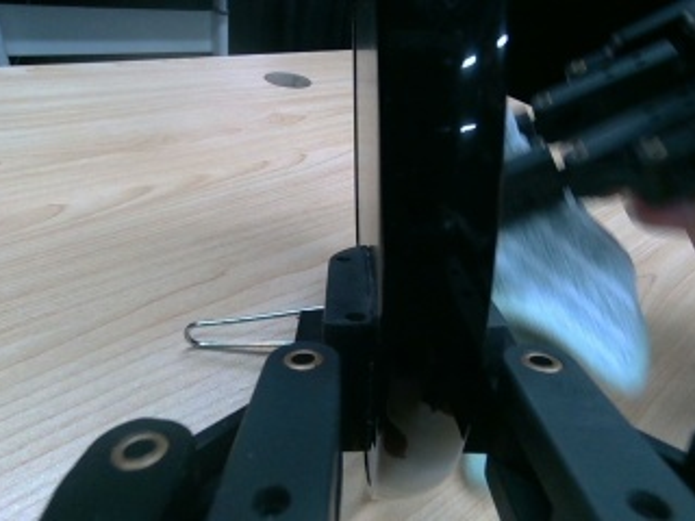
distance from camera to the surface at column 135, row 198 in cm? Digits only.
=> 27.5
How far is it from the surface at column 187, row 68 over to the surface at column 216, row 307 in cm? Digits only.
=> 34.5
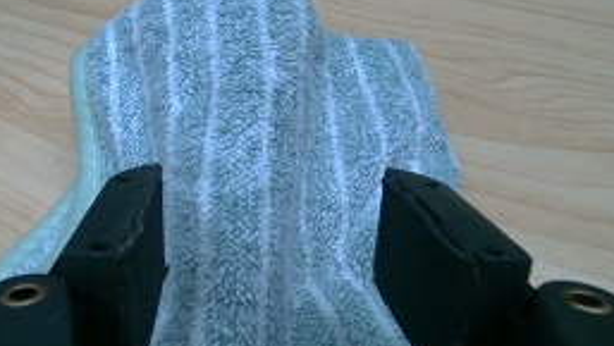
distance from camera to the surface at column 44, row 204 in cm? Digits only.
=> 16.0
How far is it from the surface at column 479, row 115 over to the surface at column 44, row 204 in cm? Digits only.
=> 15.7
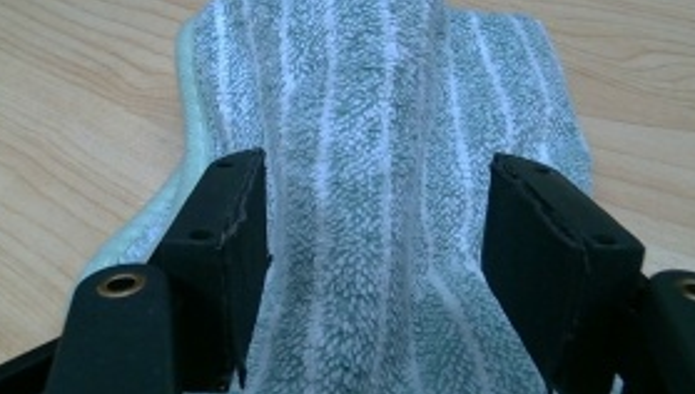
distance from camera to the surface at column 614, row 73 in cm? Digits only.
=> 19.4
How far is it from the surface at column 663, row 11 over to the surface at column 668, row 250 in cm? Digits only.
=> 11.4
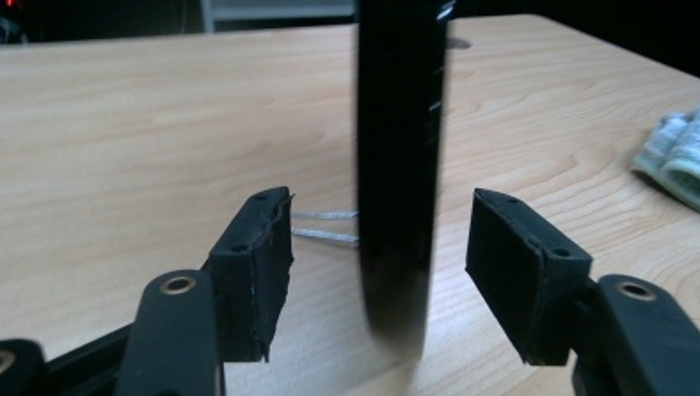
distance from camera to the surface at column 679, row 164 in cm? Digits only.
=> 26.5
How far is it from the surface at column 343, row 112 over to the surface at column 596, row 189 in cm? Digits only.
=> 20.2
